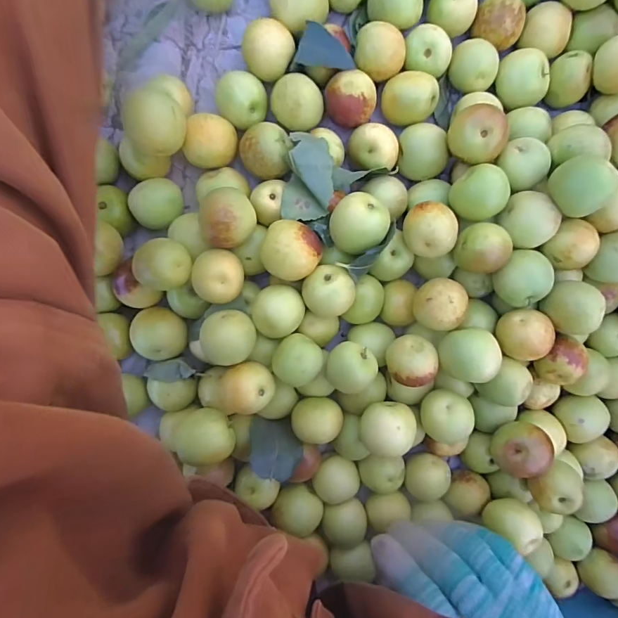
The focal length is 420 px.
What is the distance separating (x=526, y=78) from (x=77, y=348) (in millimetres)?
327

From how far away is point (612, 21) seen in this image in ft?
0.947

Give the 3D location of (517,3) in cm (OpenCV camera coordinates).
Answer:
(14.2, -20.7, 28.4)

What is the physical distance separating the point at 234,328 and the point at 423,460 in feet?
0.588

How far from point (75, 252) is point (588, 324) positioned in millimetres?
300

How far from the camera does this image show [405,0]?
284mm

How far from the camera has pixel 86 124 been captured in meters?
0.194

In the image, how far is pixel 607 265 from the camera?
0.922ft

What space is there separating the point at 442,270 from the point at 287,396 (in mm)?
145

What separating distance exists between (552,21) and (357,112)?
15.1cm

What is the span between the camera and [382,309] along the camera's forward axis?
12.07 inches

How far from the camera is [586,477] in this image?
12.65 inches

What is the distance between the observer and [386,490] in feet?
1.022

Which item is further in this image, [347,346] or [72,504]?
[347,346]

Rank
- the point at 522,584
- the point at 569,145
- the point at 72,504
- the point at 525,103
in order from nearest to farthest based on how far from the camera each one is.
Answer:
1. the point at 72,504
2. the point at 522,584
3. the point at 569,145
4. the point at 525,103

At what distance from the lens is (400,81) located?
28.3 cm

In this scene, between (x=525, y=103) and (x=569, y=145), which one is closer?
(x=569, y=145)

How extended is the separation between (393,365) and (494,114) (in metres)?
0.174

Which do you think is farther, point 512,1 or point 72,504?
point 512,1

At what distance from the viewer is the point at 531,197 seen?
0.268 meters

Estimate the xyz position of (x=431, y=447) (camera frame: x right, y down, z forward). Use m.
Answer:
(0.095, 0.107, 0.317)

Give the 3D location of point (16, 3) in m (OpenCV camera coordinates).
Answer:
(-0.112, -0.117, 0.163)

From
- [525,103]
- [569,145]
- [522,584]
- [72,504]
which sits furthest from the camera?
[525,103]
